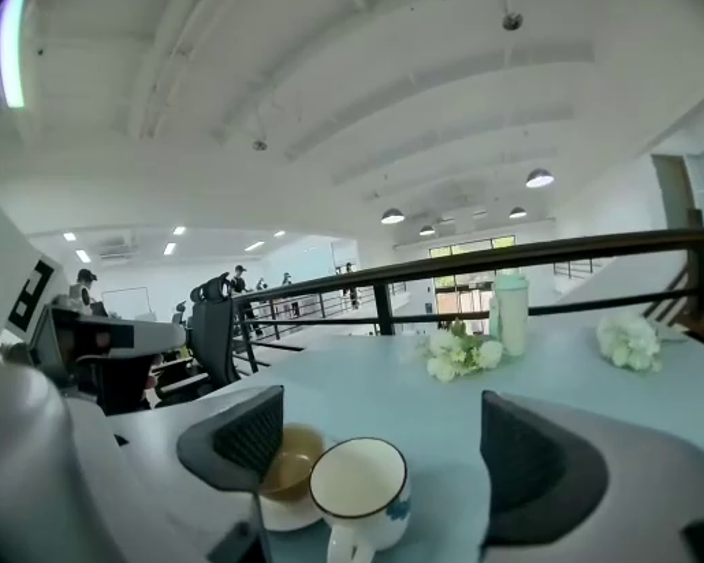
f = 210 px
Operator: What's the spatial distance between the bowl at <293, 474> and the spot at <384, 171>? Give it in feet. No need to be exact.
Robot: 17
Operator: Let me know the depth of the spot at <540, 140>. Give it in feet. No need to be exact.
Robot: 9
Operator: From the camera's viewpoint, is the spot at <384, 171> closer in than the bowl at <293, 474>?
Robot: No
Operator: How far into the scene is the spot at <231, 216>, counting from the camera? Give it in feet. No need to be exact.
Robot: 11
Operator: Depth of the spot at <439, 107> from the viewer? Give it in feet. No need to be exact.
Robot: 9
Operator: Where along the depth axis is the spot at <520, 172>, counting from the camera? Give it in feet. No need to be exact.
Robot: 12
